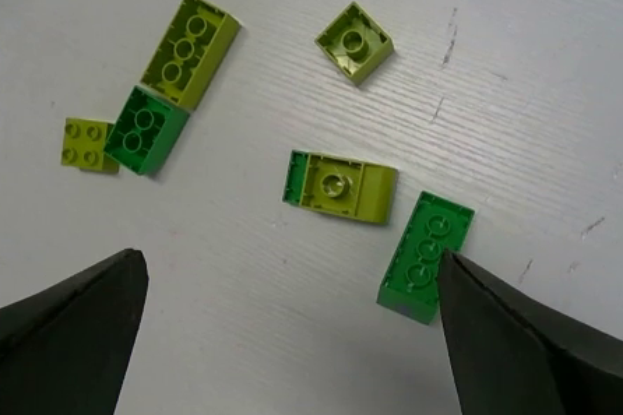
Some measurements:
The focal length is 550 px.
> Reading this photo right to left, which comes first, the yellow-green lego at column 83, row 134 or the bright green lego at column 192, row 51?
the bright green lego
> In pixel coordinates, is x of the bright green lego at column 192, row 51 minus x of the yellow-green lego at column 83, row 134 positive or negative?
positive
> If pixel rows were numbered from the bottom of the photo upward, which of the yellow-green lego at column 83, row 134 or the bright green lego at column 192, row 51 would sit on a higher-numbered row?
the bright green lego
